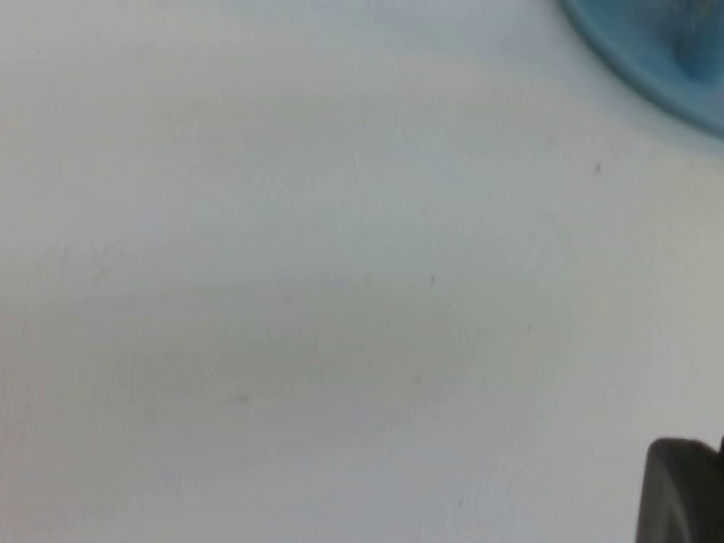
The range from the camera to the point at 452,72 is 38 cm.
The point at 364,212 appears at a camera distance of 32 cm.
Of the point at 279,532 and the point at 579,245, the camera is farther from the point at 579,245.
